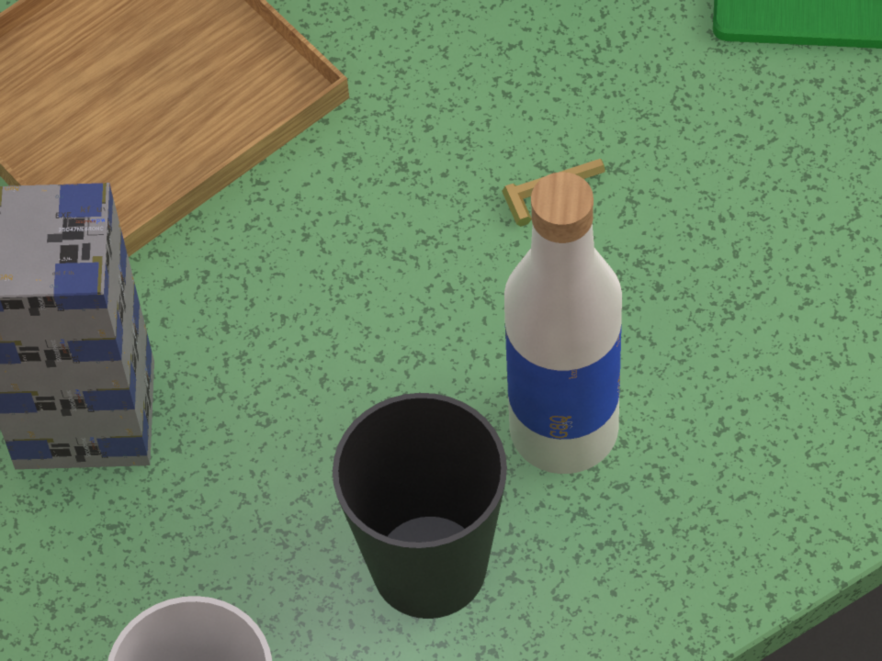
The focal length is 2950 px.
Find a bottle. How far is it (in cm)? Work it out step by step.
Location: (563, 335)
Edge pixels: (505, 323), (621, 323)
Apparent size = 621 - 505 = 116 px
True size ≈ 5.9 cm
Distance from the camera = focal length · true size / apparent size = 2950 · 5.9 / 116 = 150.0 cm
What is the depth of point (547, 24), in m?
1.75
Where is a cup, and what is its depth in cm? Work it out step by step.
Location: (422, 497)
Edge pixels: (354, 534), (506, 468)
Apparent size = √((506 - 354)² + (534 - 468)²) = 166 px
True size ≈ 8.3 cm
Distance from the camera = focal length · true size / apparent size = 2950 · 8.3 / 166 = 147.5 cm
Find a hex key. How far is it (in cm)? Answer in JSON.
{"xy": [525, 190], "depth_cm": 168.6}
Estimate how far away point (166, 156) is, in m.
1.71
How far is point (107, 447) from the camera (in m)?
1.59
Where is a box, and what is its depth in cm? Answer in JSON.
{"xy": [71, 332], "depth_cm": 148.8}
